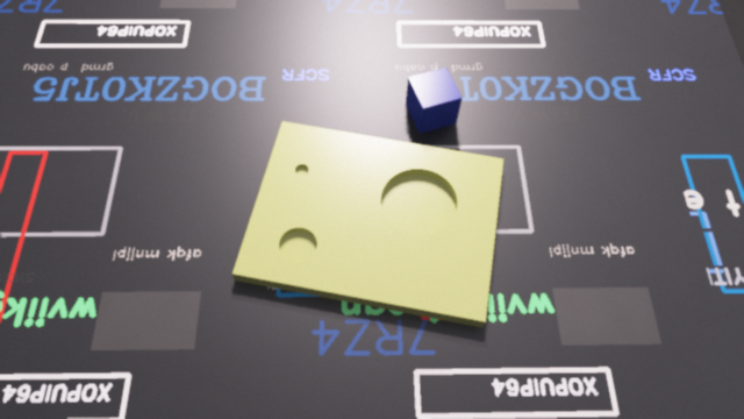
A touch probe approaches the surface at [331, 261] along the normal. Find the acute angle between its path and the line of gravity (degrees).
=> 0 degrees
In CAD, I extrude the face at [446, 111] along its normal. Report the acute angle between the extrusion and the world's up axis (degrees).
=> 90 degrees
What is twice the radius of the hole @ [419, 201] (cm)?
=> 5 centimetres
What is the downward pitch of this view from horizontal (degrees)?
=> 61 degrees
